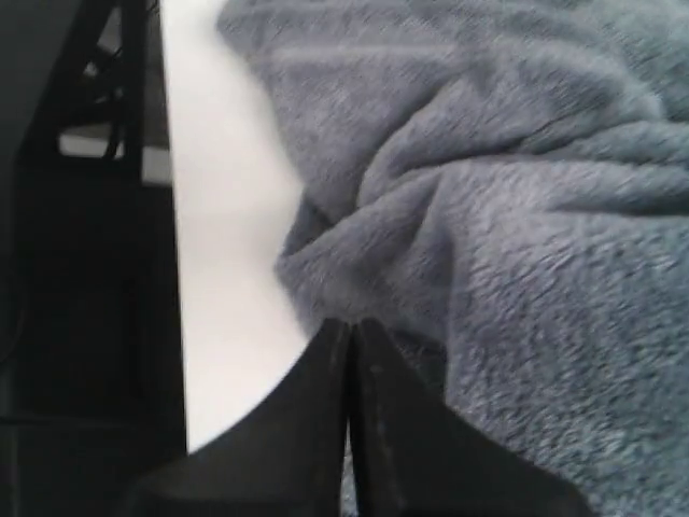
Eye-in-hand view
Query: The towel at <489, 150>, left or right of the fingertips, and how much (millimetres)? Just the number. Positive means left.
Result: -57
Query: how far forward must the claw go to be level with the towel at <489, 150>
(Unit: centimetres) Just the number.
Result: 10.8
